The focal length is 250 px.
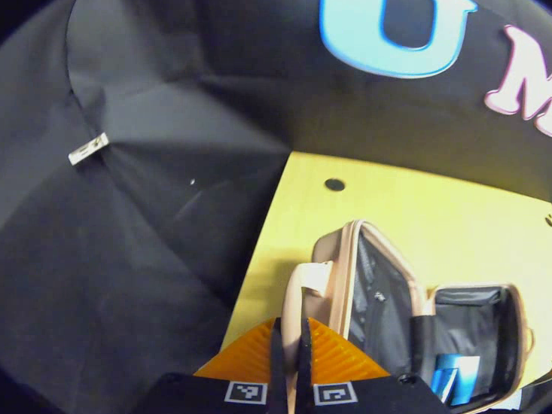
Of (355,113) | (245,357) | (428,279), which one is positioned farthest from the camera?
(355,113)

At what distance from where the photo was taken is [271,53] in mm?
388

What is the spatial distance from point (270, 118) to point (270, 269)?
1.278ft

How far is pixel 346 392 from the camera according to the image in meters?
0.06

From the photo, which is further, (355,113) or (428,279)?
(355,113)

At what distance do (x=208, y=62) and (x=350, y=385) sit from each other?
556 millimetres

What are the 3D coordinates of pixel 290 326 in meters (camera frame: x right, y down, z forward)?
(0.006, 0.074, 0.118)

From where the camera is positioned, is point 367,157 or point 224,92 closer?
point 224,92

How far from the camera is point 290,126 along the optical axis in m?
0.57

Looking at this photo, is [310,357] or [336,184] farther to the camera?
[336,184]

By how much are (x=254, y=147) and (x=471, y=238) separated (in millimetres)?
592

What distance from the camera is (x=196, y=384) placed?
61 mm

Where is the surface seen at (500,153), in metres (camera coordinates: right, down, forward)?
(0.616, -0.178, 0.441)

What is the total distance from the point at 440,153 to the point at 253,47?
0.55 meters

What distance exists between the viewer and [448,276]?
1.216ft

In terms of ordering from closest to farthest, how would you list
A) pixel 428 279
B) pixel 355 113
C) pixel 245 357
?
pixel 245 357
pixel 428 279
pixel 355 113

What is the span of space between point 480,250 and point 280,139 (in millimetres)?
595

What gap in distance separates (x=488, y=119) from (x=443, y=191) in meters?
0.27

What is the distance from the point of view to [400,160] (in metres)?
0.60

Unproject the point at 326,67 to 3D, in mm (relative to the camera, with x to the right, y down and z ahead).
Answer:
(93, -320, 407)

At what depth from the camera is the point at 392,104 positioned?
45.6 cm

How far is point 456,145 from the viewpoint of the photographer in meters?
0.49

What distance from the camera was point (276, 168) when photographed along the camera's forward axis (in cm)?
66.0
